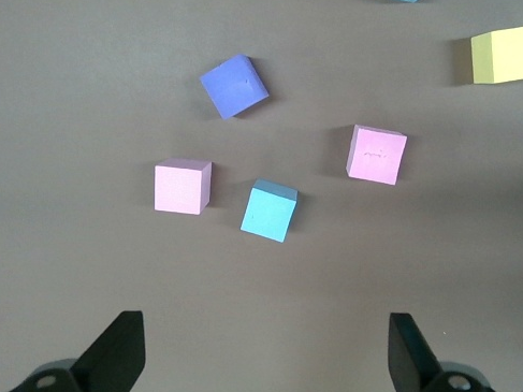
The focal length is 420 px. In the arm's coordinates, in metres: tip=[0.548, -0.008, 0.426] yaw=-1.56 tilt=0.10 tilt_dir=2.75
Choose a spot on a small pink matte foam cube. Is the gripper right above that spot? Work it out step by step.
Small pink matte foam cube: at (376, 153)
Spot straight below the gripper: (296, 169)
Error right in the image ≈ 0.102 m
Error up in the image ≈ 0.029 m
Image right, in the arm's axes = (cos(yaw), sin(yaw)) = (cos(-1.56), sin(-1.56)) = (0.011, -1.000)
Image up, in the arm's axes = (-sin(yaw), cos(yaw)) = (1.000, 0.011)
Move = error right × image right + error up × image up = 0.102 × (0.011, -1.000) + 0.029 × (1.000, 0.011) = (0.030, -0.102) m
Goal = tip + move = (0.548, -0.008) + (0.030, -0.102) = (0.578, -0.110) m
Length of the move = √(0.030² + (-0.102)²) = 0.106 m
Lined up (within 0.02 m)? 0.106 ≥ 0.02, so no
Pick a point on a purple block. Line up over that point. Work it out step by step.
Purple block: at (235, 88)
Spot straight below the gripper: (296, 169)
Error right in the image ≈ -0.072 m
Error up in the image ≈ 0.112 m
Image right, in the arm's axes = (cos(yaw), sin(yaw)) = (cos(-1.56), sin(-1.56)) = (0.011, -1.000)
Image up, in the arm's axes = (-sin(yaw), cos(yaw)) = (1.000, 0.011)
Move = error right × image right + error up × image up = -0.072 × (0.011, -1.000) + 0.112 × (1.000, 0.011) = (0.111, 0.073) m
Goal = tip + move = (0.548, -0.008) + (0.111, 0.073) = (0.659, 0.065) m
Length of the move = √(0.111² + 0.073²) = 0.133 m
Lined up before moving (within 0.02 m)? 0.133 ≥ 0.02, so no
